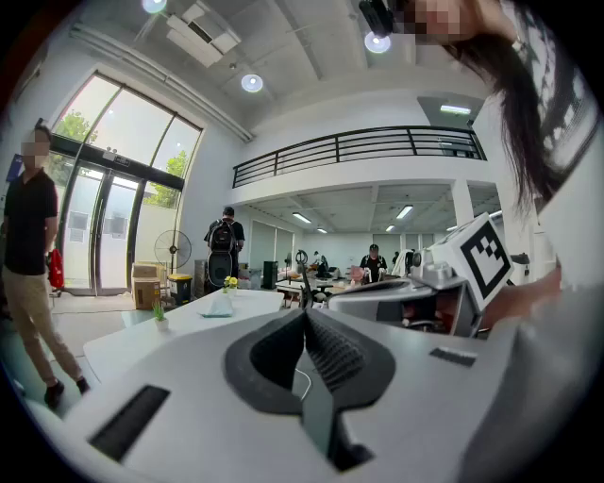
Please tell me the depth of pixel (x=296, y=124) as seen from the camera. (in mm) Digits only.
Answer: 3152
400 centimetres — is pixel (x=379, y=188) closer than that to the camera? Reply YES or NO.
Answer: YES
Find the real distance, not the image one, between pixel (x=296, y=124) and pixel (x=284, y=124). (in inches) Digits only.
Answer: 17.2
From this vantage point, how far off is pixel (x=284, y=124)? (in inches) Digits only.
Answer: 130.4
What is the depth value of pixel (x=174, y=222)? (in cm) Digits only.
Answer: 265.9
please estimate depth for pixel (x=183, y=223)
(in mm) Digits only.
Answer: 2676
